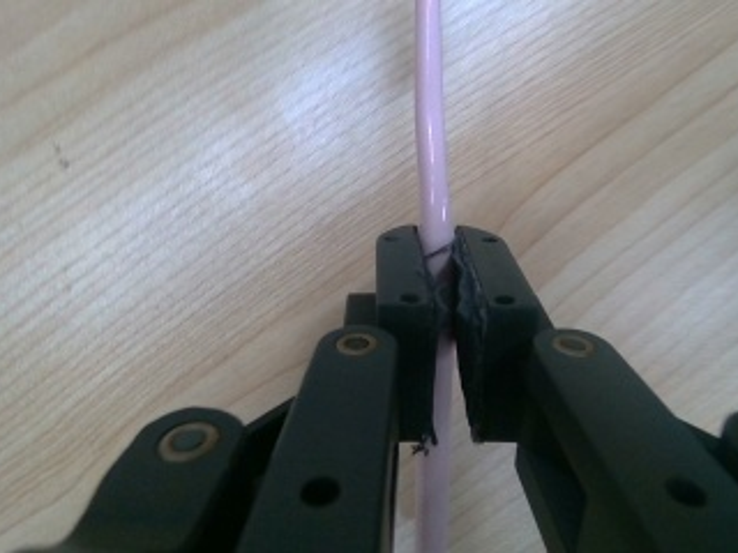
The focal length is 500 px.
> Any idea how far the spot at pixel (556, 40) is from the point at (430, 173) in inches?
Looks like 2.6 inches.
> How far away from the viewer does the spot at pixel (646, 91) sit in inches?
Depth: 5.5 inches.
> Let me know the depth of the point at (430, 173). I need it in inches.
The camera is 4.3 inches from the point at (430, 173).
> Which object lies further away from the lens, the spot at pixel (319, 427) or the spot at pixel (556, 40)?
The spot at pixel (556, 40) sits farther back.
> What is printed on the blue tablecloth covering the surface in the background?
There's no blue tablecloth; the surface is bare, light wood grain.
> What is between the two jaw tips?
A thin, pale pink rod
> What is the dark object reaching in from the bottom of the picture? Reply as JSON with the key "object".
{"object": "robot gripper"}
